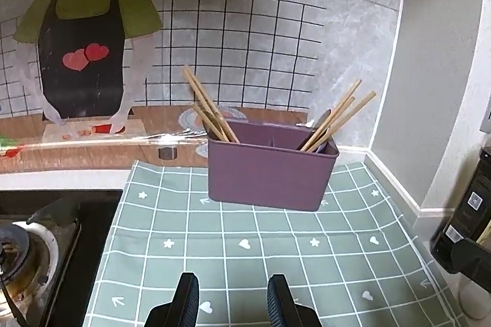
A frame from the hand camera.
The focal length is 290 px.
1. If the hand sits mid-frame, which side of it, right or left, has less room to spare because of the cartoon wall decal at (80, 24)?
Left
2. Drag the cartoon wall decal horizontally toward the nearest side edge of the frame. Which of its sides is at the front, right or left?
Left
